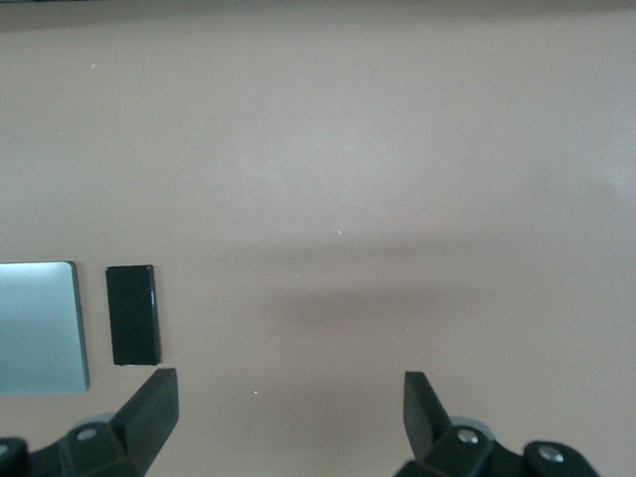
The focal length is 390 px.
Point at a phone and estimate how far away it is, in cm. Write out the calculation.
Pixel: (134, 314)
Opposite edges: (129, 267), (137, 365)
Span in pixels = sqrt((137 - 129)^2 + (365 - 267)^2) = 98 px
True span ≈ 15.5 cm
Distance = focal length * true span / span in pixels = 390 * 15.5 / 98 = 61.7 cm
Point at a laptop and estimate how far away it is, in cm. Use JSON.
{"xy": [39, 326], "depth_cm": 59.2}
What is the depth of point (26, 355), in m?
0.598
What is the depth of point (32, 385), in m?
0.603
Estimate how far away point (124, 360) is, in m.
0.596
